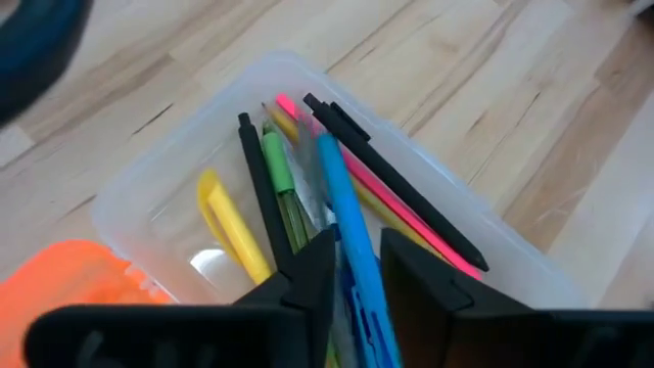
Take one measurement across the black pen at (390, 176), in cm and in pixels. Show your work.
True size ≈ 14.3 cm
Edge pixels: (306, 96), (488, 269)
Size in the image = sqrt((488 - 306)^2 + (269 - 96)^2) = 251 px
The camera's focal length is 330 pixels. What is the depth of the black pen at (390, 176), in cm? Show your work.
Depth = focal length * true size / size in the image = 330 * 14.3 / 251 = 18.8 cm
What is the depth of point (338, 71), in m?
0.224
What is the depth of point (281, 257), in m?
0.166
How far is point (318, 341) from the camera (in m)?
0.063
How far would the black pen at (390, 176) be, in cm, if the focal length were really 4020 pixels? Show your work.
Depth = focal length * true size / size in the image = 4020 * 14.3 / 251 = 229.0 cm
